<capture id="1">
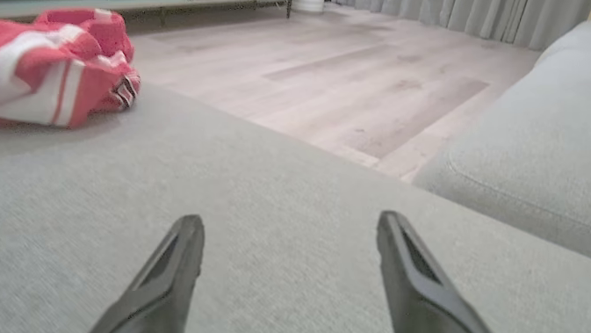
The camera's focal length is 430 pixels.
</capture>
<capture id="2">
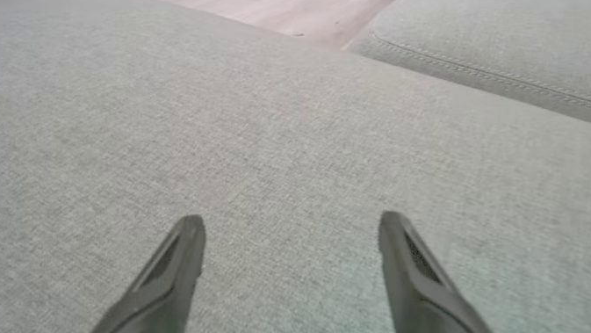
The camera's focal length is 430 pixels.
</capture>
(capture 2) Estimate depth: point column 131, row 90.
Its depth is about 0.22m.

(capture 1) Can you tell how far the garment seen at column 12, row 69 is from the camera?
About 0.32m.

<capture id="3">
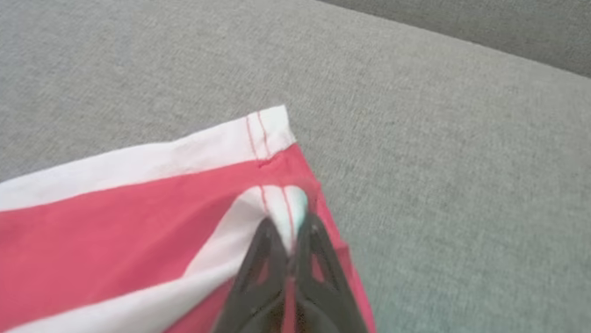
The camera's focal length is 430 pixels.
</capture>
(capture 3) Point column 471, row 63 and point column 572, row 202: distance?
Roughly 0.08m in a straight line.

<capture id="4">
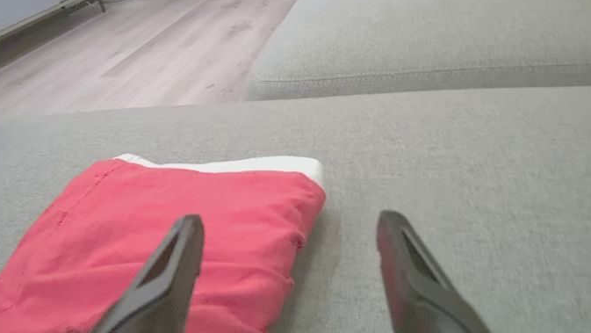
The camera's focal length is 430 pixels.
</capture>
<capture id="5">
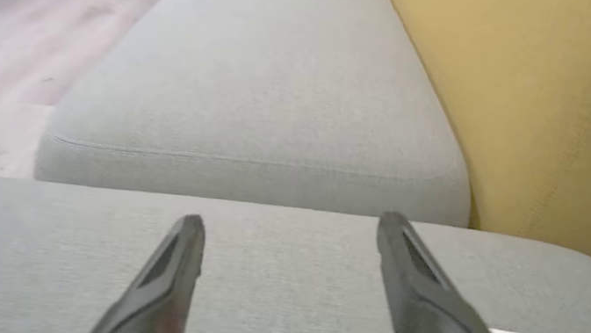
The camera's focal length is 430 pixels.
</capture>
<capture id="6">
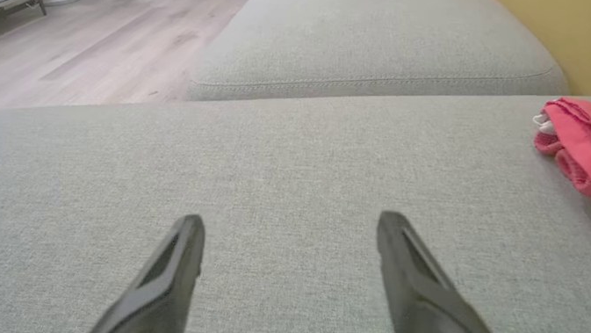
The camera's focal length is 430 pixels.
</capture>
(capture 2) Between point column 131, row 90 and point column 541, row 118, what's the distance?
Just about 0.23m.

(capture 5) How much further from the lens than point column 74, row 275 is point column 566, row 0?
It's 0.17m deeper.

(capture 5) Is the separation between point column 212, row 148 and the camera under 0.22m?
no

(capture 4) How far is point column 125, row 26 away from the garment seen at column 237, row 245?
About 2.66m apart.

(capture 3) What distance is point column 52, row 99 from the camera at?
Around 0.19m.

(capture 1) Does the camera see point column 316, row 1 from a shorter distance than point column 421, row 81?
no

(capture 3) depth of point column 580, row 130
About 0.20m.

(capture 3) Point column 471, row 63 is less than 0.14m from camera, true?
no

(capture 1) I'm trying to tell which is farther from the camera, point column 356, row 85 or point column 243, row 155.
Probably point column 356, row 85.

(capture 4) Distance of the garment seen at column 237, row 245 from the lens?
I'd estimate 0.21m.

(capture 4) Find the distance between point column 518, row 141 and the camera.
It's roughly 0.32m from the lens.

